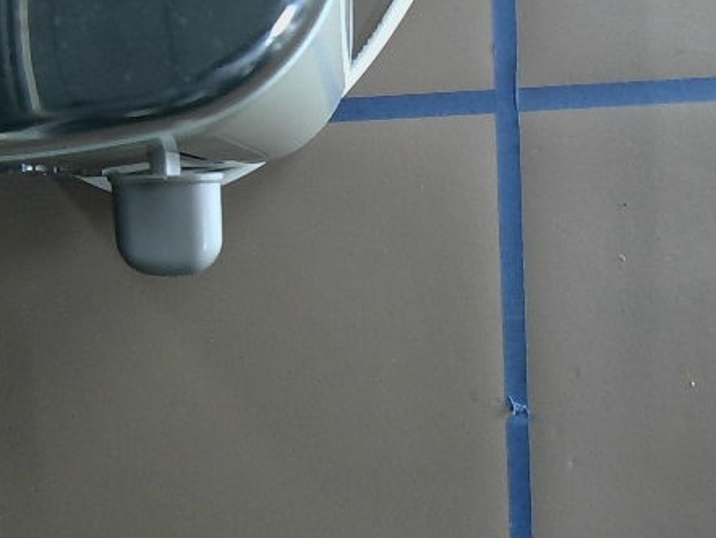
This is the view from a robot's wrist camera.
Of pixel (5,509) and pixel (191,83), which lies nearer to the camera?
Looks like pixel (191,83).

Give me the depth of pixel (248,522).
Pixel (248,522) sits about 33.8 cm away.

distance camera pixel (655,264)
Roughly 32.8 cm from the viewpoint.

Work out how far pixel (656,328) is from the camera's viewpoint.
Estimated at 33.1 cm.

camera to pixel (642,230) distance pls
The camera is 32.6 cm from pixel (642,230).

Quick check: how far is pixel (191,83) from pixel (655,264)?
Roughly 24.7 cm in a straight line.

